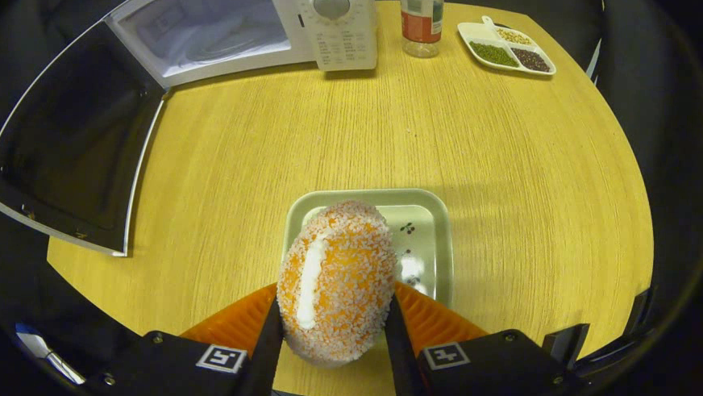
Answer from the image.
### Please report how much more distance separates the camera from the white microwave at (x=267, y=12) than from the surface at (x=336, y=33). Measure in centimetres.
12.0 cm.

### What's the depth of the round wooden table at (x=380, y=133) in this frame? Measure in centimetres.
Looks like 28.2 cm.

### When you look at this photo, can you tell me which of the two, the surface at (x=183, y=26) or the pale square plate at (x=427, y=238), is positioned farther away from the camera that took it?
The surface at (x=183, y=26) is further.

